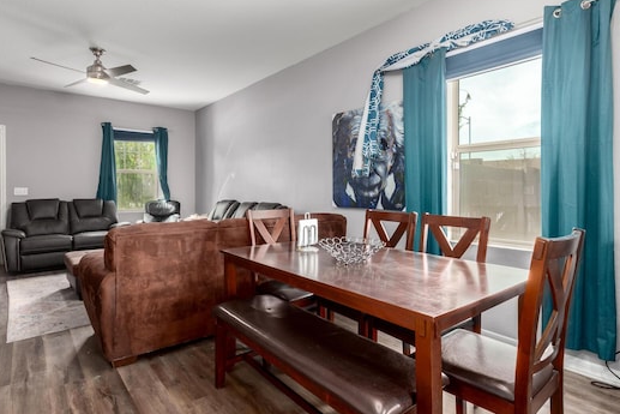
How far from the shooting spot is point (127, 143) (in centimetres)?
638

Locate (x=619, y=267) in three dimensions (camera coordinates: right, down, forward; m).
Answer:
(1.75, 0.33, 2.06)

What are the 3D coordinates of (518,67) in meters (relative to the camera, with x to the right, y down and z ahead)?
(1.48, -1.00, 2.52)

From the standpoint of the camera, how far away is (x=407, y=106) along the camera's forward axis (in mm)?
3032

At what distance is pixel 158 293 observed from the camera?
7.78 ft

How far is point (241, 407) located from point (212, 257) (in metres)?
1.01

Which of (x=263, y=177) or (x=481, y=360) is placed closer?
(x=481, y=360)

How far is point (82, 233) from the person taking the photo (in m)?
5.18

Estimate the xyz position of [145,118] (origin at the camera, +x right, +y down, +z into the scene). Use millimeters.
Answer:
(-3024, -1641, 6422)

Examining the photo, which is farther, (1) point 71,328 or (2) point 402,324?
(1) point 71,328

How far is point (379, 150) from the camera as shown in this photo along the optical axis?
334cm

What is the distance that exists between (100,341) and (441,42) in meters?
3.31

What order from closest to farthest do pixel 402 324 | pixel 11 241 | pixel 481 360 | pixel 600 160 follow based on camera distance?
pixel 402 324, pixel 481 360, pixel 600 160, pixel 11 241

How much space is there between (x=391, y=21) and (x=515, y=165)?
1.73 metres

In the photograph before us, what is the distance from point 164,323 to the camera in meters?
2.42

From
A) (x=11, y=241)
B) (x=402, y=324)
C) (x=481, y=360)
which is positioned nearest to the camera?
(x=402, y=324)

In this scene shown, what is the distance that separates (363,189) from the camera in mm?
3549

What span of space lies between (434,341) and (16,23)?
4299mm

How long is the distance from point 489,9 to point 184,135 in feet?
19.0

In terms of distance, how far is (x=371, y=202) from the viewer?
11.5 ft

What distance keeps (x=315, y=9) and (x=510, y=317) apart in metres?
2.89

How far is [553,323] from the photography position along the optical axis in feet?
4.24

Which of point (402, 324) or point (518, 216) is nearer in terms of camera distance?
point (402, 324)
